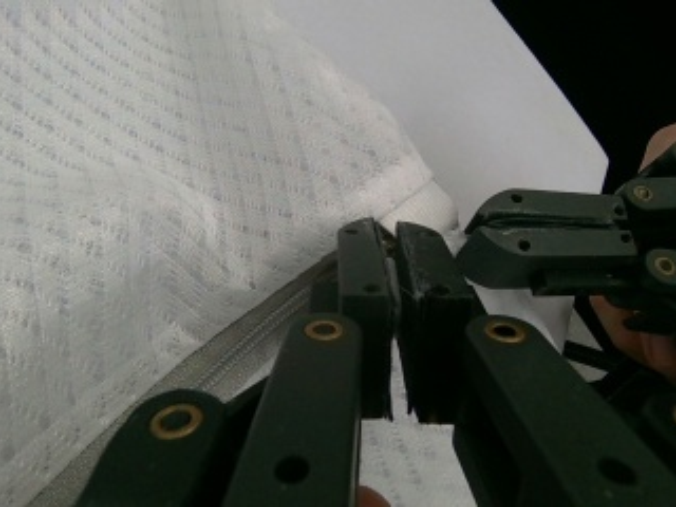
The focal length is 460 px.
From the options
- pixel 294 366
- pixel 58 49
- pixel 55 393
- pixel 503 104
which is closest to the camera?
pixel 294 366

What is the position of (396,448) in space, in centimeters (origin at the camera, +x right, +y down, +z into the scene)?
(1.7, 5.8, 13.7)

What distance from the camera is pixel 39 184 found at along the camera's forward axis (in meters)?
0.11

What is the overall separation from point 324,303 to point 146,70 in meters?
0.10

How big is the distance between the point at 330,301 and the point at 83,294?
0.06 m

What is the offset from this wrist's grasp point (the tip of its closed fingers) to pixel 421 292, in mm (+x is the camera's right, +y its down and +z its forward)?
(4, 5, -33)

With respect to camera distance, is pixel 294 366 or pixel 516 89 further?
pixel 516 89

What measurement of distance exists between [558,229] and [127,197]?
11.5cm

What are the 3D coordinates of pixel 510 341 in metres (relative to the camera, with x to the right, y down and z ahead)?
(0.026, 0.013, 0.069)

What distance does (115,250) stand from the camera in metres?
0.11

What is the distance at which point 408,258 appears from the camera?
9.1 cm

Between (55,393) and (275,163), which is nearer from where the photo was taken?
(55,393)

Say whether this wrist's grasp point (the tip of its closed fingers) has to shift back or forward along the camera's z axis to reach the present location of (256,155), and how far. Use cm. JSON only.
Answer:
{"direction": "forward", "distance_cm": 2.7}

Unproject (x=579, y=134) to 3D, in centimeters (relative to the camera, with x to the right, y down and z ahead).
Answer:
(18.3, -9.0, 34.4)

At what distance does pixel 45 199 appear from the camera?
0.341 feet

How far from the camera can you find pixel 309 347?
0.225 feet

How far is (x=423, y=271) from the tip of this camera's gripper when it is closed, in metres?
0.03

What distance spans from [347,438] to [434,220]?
10.1 centimetres

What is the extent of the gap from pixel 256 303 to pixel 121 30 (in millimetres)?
93

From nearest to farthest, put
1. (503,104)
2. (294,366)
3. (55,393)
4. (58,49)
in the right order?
(294,366)
(55,393)
(58,49)
(503,104)

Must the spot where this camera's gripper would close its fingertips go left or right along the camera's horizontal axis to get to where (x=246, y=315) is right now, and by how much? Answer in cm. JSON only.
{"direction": "left", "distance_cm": 3.2}

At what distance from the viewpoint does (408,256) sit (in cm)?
9.2

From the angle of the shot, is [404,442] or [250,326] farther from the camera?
[404,442]

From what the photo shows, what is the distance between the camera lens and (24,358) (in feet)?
0.30

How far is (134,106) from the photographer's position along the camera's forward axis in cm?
12.9

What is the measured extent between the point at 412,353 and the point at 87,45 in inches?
4.78

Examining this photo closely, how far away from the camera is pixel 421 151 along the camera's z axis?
20.7cm
